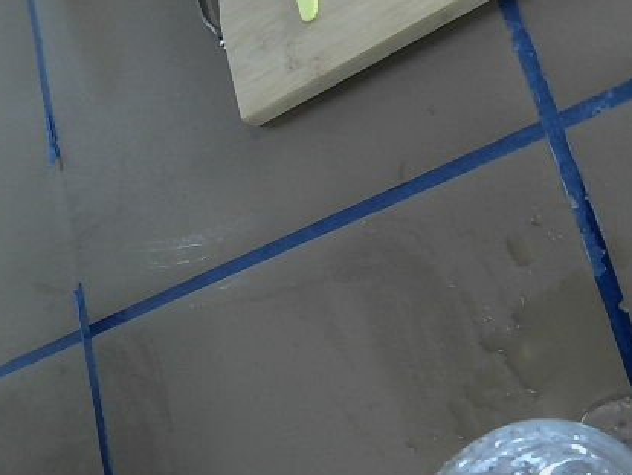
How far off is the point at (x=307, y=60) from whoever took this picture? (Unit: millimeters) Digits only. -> 456
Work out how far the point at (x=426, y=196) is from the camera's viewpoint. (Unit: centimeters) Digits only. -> 41.6
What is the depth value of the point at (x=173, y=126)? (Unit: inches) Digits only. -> 21.5
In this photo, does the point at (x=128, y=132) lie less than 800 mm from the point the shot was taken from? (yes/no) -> yes
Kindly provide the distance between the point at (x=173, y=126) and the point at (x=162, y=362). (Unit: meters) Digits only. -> 0.179
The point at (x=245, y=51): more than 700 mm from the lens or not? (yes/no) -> no
